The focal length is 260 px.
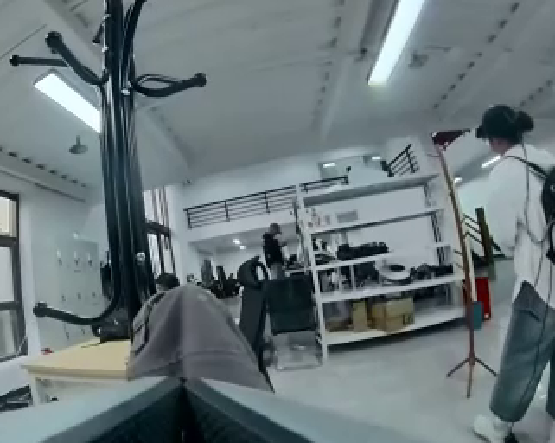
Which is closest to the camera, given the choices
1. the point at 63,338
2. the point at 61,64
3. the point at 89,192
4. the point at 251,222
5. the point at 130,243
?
the point at 130,243

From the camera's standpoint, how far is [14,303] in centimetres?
195.5

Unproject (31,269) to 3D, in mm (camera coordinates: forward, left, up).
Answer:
(2098, 2790, -523)

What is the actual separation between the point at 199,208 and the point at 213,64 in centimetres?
368.9

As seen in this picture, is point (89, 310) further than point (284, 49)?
Yes

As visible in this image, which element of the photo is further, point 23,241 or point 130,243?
point 23,241

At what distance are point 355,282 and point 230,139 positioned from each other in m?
2.93

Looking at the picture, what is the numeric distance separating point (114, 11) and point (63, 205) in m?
3.67

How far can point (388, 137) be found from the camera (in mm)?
3805

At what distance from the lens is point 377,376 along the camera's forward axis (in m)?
2.16

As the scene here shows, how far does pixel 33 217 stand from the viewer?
2272 millimetres

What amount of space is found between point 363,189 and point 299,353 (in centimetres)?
207.1

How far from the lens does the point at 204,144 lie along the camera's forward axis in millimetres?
3366

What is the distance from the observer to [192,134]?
3.06 metres

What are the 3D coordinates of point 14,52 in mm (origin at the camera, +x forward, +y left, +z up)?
(1073, 1709, 1313)

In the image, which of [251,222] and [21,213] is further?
[251,222]

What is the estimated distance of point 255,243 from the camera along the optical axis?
17.850 feet

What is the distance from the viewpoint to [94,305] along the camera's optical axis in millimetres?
2720

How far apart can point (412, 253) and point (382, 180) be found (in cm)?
91.4

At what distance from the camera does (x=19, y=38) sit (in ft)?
3.33

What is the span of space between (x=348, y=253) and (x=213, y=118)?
2.30m

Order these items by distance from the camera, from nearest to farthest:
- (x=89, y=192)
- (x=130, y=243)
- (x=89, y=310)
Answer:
(x=130, y=243) → (x=89, y=310) → (x=89, y=192)

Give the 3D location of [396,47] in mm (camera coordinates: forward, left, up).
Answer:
(1922, -999, 1324)
